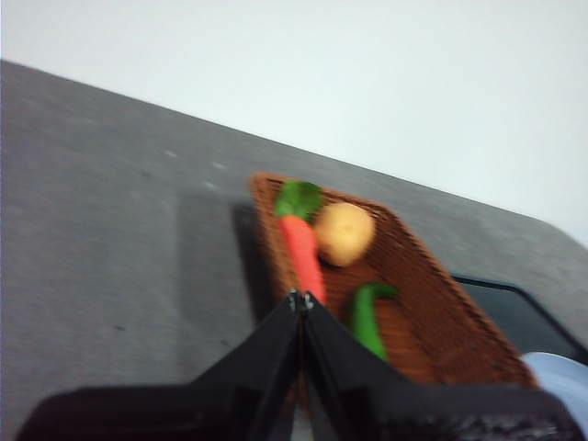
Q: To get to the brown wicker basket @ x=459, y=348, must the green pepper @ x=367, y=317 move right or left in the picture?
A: Right
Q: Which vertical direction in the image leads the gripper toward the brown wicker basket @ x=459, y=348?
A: Down
